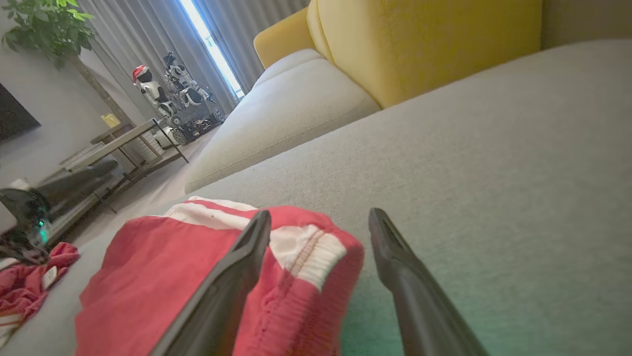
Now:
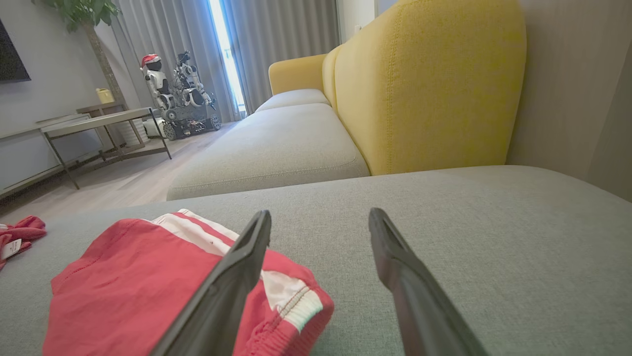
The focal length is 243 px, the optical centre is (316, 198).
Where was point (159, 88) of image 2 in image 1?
[157, 98]
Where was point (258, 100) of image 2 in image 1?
[253, 80]
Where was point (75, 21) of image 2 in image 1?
[60, 56]
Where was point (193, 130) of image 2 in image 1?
[201, 130]
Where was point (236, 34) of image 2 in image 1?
[211, 17]
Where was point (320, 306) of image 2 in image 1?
[342, 250]
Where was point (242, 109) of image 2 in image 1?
[240, 94]
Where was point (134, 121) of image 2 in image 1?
[145, 137]
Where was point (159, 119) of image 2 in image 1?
[166, 129]
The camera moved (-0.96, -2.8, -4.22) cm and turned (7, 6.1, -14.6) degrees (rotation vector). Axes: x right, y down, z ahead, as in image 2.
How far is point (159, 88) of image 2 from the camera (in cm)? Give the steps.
Match in image 1: (157, 98)
Lens distortion: small
Corrected for the turn = (157, 98) rotated by (-7, -6.1, 14.6) degrees = (156, 85)
Disparity in x = 156 - 159 = -3 px, too small to triangulate
Depth by eye: about 321.4 cm
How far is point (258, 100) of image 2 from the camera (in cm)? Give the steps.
Match in image 1: (253, 80)
Lens distortion: small
Corrected for the turn = (253, 80) rotated by (-7, -6.1, 14.6) degrees = (257, 97)
Disparity in y = 97 - 100 = -3 px, too small to triangulate
Depth by eye: about 364.8 cm
